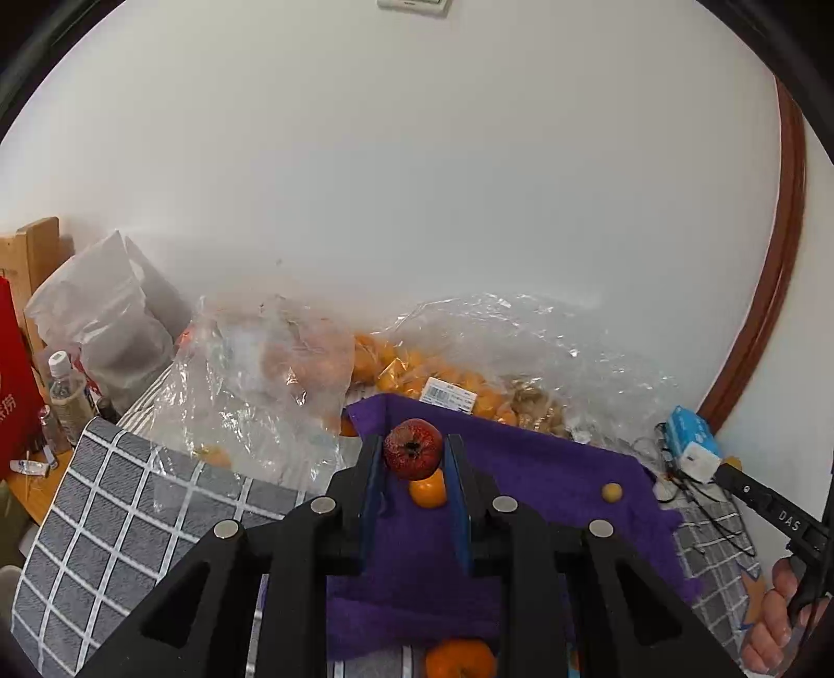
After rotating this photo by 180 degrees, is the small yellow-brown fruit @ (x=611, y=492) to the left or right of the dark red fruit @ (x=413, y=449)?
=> left
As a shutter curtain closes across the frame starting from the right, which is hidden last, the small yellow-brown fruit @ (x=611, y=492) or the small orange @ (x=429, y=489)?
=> the small orange
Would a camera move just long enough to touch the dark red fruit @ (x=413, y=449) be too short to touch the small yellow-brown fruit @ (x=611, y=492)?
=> yes
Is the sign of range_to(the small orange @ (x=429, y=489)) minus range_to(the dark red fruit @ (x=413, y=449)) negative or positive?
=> positive
